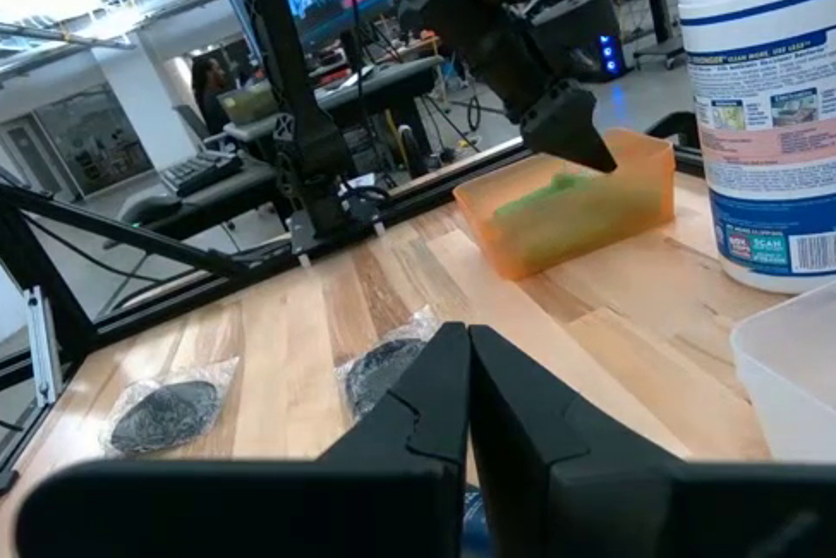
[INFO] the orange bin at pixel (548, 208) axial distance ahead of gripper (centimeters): 36
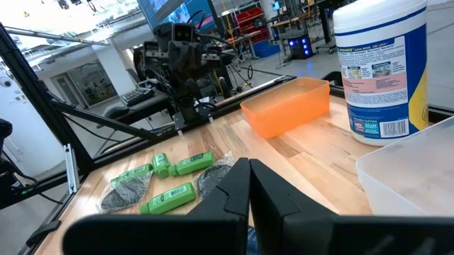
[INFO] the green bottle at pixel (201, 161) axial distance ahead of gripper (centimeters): 33
